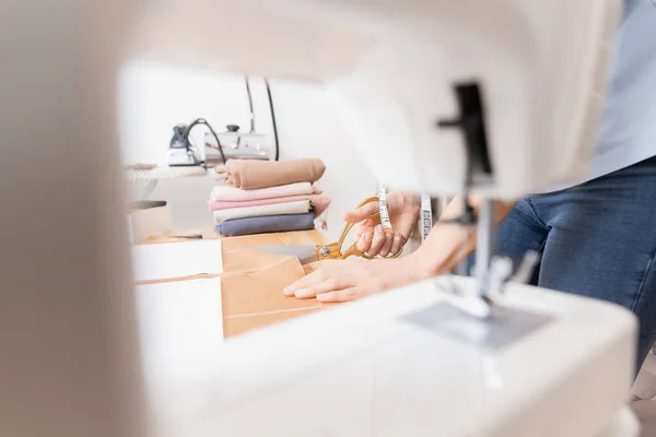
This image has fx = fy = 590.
Prompt: Does the spot at (296,190) or the scissors sit farther from the camera?
1) the scissors 2) the spot at (296,190)
Response: 2)

Prompt: Which is at less depth: the spot at (517,73) or the spot at (632,117)?
1) the spot at (517,73) 2) the spot at (632,117)
Response: 1)

Prompt: What distance is the spot at (73,35) from the camera at?
1) 1461 mm 2) 361 mm 3) 180 mm 4) 726 mm
Response: 2)

